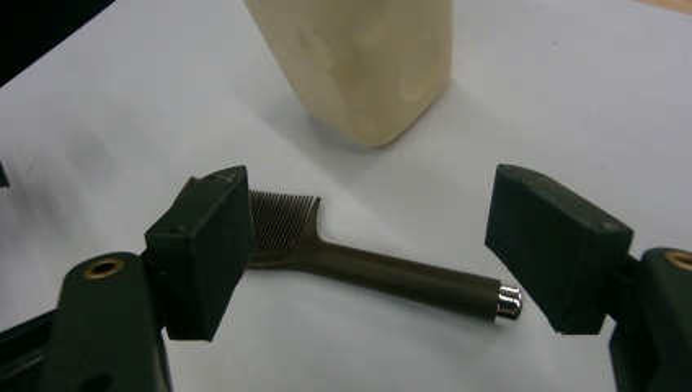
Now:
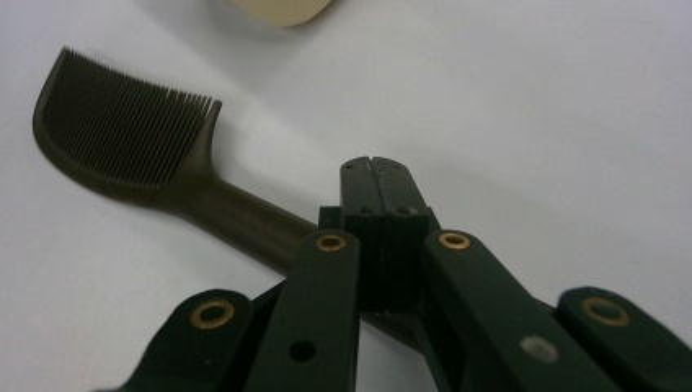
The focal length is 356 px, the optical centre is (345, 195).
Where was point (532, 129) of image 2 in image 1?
hidden
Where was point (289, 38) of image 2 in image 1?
[373, 151]
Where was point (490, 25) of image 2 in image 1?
[508, 156]
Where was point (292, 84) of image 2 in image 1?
[376, 182]
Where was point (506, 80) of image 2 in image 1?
hidden
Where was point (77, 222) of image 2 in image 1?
hidden
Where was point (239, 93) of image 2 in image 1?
[336, 185]
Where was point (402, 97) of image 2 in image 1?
[451, 197]
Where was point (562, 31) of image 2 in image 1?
[554, 164]
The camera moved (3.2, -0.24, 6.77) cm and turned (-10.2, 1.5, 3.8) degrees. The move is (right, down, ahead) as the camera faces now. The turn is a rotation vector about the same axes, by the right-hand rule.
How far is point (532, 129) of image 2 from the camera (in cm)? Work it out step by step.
Same point in image 1: hidden, so can't triangulate
Depth by eye ≈ 11.2 cm
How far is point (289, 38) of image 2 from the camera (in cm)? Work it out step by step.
Same point in image 1: (373, 151)
Lens distortion: small
Corrected for the turn = (373, 151) rotated by (10.2, -1.5, -3.8) degrees = (359, 83)
Parallax in x = 359 - 289 = 70 px
Pixels from centre = 359 - 345 = 14 px
Depth = (focal length × move right - pixels from centre × move ahead) / parallax = (356 × 3.2 - 14 × 6.77) / 70 = (1139.2 - 94.78) / 70 = 1044.42 / 70 = 14.9 cm
